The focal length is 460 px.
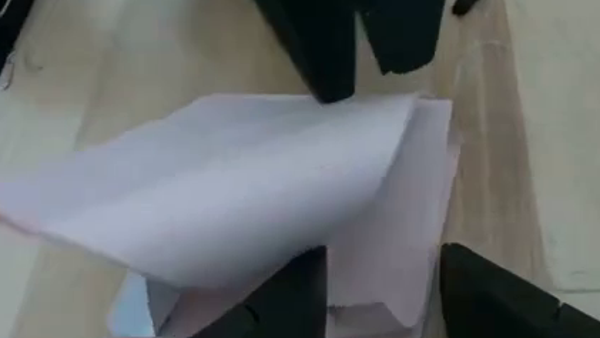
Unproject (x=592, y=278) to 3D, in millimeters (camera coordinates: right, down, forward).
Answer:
(64, 24, 95)

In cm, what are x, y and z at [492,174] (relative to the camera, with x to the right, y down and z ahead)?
(4.8, 0.1, 11.1)

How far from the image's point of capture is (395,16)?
0.106 metres

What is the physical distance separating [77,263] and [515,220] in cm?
11.7

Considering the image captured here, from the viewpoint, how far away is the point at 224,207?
0.098 metres

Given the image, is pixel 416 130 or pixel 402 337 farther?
pixel 416 130

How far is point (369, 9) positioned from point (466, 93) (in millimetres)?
39

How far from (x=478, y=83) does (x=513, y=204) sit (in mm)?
36

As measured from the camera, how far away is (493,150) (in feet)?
0.373

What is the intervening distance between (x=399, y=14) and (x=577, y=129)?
2.09 inches

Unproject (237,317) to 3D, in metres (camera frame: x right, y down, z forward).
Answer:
(-0.009, 0.023, 0.071)

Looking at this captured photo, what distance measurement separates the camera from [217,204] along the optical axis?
0.099 meters

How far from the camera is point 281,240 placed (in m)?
0.102

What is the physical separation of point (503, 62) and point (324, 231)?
0.069 m

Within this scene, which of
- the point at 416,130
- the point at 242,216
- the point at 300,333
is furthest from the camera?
the point at 416,130

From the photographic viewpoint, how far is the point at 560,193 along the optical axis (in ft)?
0.343

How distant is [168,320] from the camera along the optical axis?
118mm

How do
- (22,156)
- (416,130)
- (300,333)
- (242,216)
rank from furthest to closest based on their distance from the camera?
(22,156), (416,130), (242,216), (300,333)

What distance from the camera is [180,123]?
0.438 feet

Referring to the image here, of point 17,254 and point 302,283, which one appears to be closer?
point 302,283

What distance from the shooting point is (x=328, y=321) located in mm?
106
